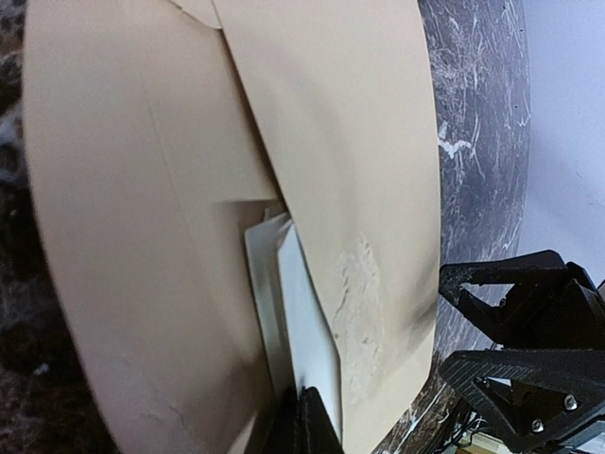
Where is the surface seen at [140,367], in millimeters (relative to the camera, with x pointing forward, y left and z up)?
(58, 32, -29)

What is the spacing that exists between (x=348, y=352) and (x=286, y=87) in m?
0.091

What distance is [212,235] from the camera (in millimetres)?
67

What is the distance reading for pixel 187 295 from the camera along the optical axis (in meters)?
0.064

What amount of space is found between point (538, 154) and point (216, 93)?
0.592 m

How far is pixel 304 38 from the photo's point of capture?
7.4 cm

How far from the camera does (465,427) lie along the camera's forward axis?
40.1cm

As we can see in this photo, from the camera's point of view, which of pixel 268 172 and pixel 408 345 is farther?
pixel 408 345

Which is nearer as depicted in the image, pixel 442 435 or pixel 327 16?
pixel 327 16

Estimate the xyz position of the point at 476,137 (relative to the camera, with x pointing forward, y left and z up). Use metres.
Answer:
(0.185, -0.120, 0.060)

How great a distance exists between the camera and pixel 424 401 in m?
0.224

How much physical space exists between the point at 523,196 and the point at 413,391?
1.346 ft

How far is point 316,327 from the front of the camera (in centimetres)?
9.5

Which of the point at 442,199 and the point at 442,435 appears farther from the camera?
the point at 442,435

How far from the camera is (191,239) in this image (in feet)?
0.208

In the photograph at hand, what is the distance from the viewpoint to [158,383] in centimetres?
6.1

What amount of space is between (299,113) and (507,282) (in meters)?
0.144
